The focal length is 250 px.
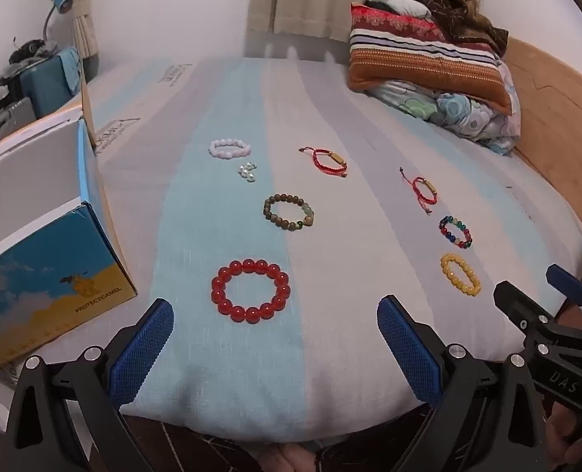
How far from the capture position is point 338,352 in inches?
8.17

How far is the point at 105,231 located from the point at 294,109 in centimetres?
59.3

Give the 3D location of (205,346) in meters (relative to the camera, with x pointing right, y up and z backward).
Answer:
(-0.072, -0.096, -0.194)

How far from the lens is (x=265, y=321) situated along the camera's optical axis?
0.719ft

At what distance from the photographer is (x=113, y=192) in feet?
0.990

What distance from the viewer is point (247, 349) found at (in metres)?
0.199

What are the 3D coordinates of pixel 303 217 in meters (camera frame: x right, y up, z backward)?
(0.016, 0.023, -0.314)

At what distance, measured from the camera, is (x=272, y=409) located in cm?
17.1

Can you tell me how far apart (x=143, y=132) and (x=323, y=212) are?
16.90 inches

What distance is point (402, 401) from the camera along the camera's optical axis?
18.9cm

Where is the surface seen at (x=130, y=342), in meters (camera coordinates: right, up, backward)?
(-0.054, -0.037, -0.067)

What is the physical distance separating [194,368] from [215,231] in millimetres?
155

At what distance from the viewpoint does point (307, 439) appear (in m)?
0.179

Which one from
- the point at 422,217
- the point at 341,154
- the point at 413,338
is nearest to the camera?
the point at 413,338

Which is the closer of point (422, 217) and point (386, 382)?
point (386, 382)

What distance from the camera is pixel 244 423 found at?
16.5 centimetres

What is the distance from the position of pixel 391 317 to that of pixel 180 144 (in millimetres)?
450

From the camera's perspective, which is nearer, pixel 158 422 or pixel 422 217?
pixel 158 422

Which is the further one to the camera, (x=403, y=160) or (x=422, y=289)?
(x=403, y=160)

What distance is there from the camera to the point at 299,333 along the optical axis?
0.711 ft

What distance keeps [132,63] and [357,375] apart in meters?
1.437

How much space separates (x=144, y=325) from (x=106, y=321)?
0.548 ft

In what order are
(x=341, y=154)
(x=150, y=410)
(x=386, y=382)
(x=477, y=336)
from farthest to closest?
(x=341, y=154)
(x=477, y=336)
(x=386, y=382)
(x=150, y=410)
